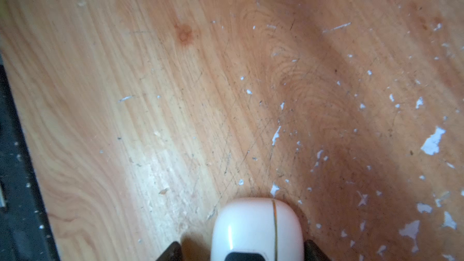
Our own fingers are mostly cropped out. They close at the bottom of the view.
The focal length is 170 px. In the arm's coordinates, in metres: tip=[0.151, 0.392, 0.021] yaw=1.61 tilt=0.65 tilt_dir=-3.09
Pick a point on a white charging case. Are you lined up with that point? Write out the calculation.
White charging case: at (257, 242)
Spot straight below the gripper: (240, 249)
Error right in the image: about 0.007 m
Error up in the image: about 0.008 m
Image right, in the arm's axes = (cos(yaw), sin(yaw)) = (cos(1.61), sin(1.61)) = (-0.039, 0.999)
Image up, in the arm's axes = (-sin(yaw), cos(yaw)) = (-0.999, -0.039)
Move = error right * image right + error up * image up = 0.007 * (-0.039, 0.999) + 0.008 * (-0.999, -0.039) = (-0.008, 0.007) m
Goal = tip + move = (0.151, 0.392) + (-0.008, 0.007) = (0.143, 0.399) m
Distance to move = sqrt((-0.008)^2 + 0.007^2) = 0.011 m
Lined up (within 0.02 m)? 0.011 < 0.02, so yes
